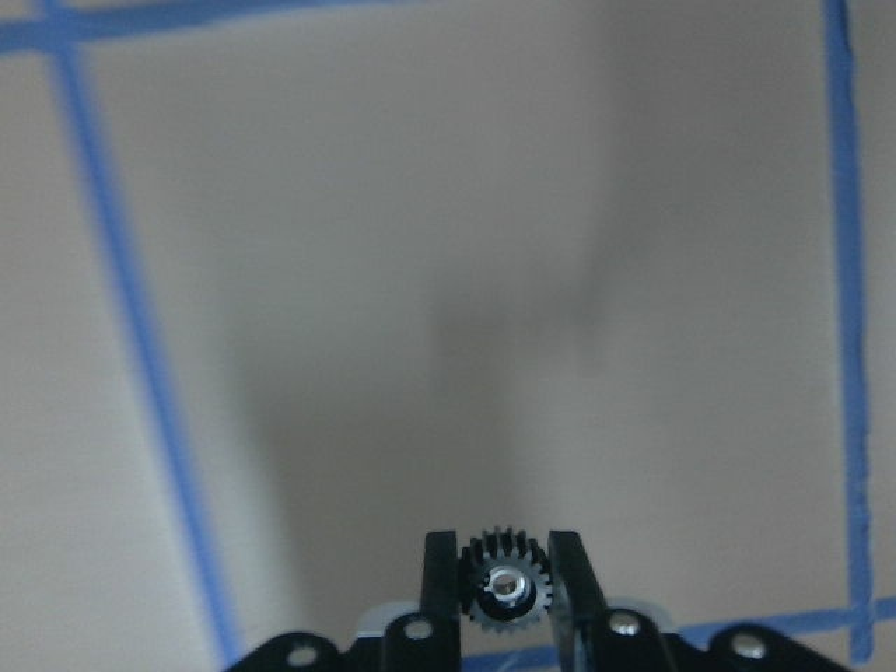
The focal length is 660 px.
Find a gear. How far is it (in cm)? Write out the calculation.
Location: (506, 580)
Opposite edges: (502, 530), (509, 630)
Apparent size = sqrt((509 - 502)^2 + (630 - 530)^2) = 100 px
Physical size: about 2.2 cm
Depth = focal length * physical size / apparent size = 660 * 2.2 / 100 = 14.5 cm
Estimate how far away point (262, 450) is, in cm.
24.4
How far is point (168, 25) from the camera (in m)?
0.211
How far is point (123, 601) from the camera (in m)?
0.257
